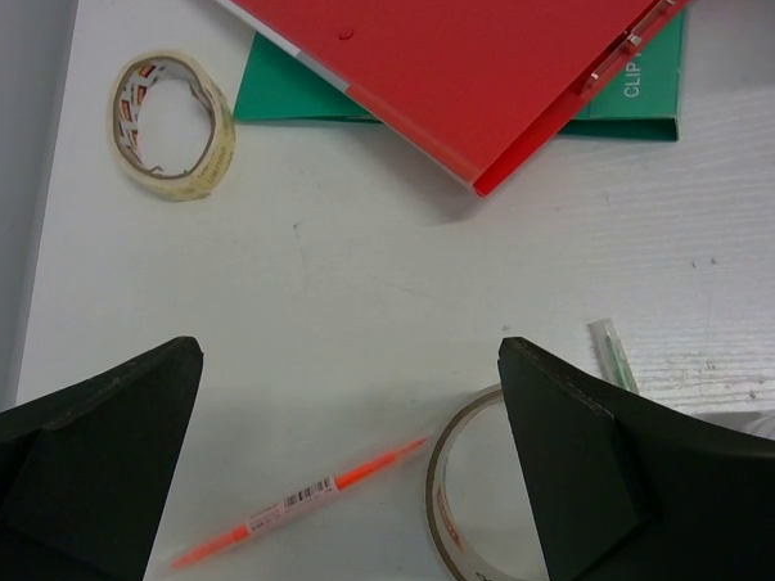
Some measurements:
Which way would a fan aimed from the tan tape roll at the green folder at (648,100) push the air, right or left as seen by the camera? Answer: right
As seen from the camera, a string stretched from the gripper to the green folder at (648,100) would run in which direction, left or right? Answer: right
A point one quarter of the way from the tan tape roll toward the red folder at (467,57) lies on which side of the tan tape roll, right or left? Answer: right
